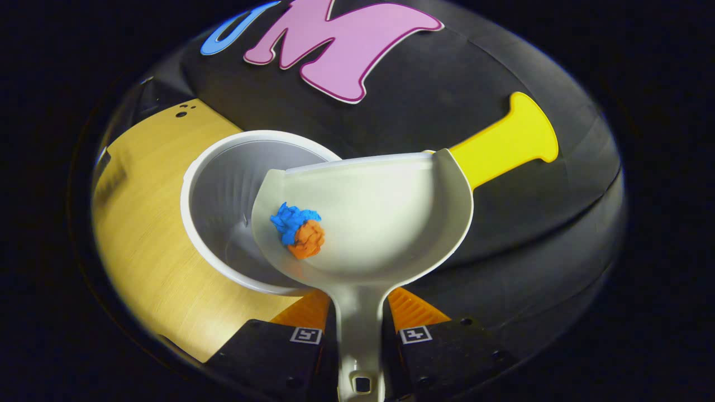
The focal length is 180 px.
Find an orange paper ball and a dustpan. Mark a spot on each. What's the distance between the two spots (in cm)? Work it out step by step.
Orange paper ball: at (308, 241), depth ≈ 15.7 cm
Dustpan: at (380, 218), depth ≈ 16.7 cm
Difference in the image plane ≈ 7.1 cm
Depth difference = 16.7 − 15.7 = 1.0 cm
Straight-line distance = √(difference in the image plane² + depth difference²) = √(7.1² + 1.0²) = 7.2 cm
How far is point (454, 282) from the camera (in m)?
0.37
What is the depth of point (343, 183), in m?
0.18
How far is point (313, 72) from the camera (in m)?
0.20
